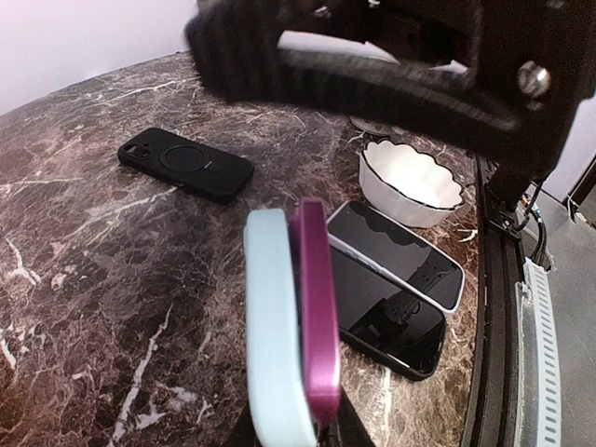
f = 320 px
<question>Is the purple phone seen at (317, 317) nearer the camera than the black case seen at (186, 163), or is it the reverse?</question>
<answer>The purple phone</answer>
